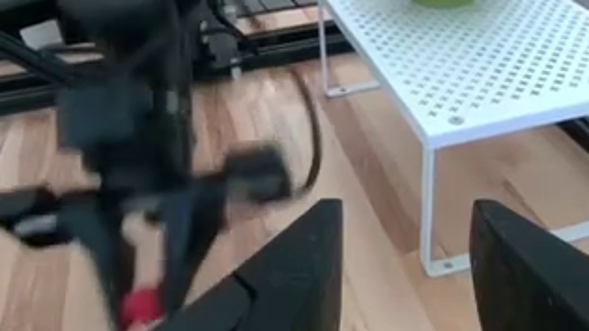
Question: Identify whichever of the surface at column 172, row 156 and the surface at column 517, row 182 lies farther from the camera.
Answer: The surface at column 517, row 182, by depth.

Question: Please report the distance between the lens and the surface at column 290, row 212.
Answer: I'd say 55.5 cm.

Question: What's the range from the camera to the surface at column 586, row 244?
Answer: 48.2 cm.

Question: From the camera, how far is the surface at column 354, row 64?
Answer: The surface at column 354, row 64 sits about 77.4 cm away.

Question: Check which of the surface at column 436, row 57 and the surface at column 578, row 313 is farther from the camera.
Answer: The more distant is the surface at column 436, row 57.

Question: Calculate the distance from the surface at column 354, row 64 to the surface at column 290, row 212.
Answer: Best guess: 29.0 cm.

